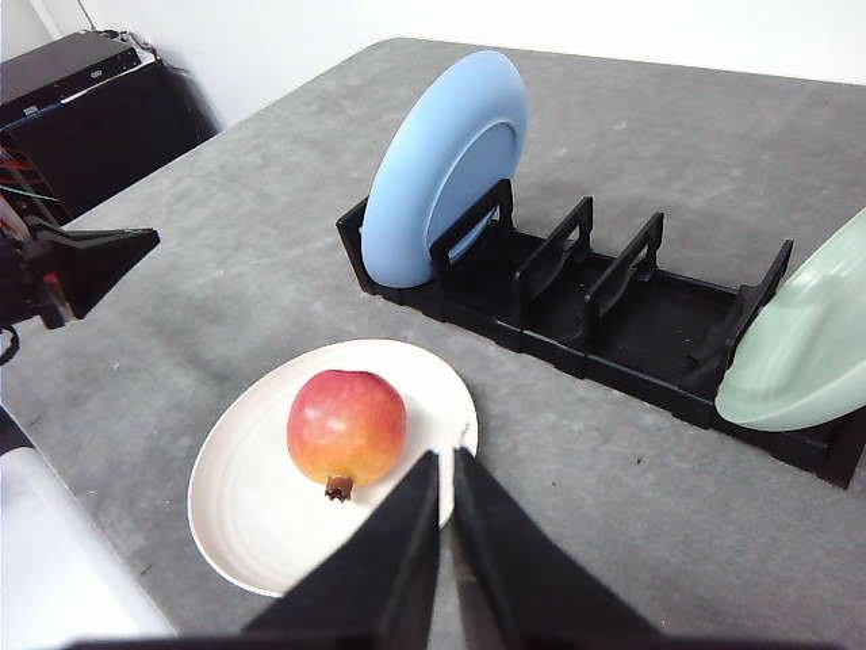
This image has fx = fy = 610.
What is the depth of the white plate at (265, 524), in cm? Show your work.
Real span: about 19.9 cm
Edge pixels: (189, 518), (469, 398)
Span in pixels = sqrt((469 - 189)^2 + (518 - 398)^2) = 305 px
Distance from the camera = focal length * real span / span in pixels = 610 * 19.9 / 305 = 39.8 cm
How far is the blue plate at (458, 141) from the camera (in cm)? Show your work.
Real span: about 18.2 cm
Edge pixels: (365, 264), (517, 72)
Span in pixels = sqrt((517 - 365)^2 + (264 - 72)^2) = 245 px
Distance from the camera = focal length * real span / span in pixels = 610 * 18.2 / 245 = 45.3 cm
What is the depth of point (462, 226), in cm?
49.5
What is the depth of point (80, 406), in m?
0.54
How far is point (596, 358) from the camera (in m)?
0.43
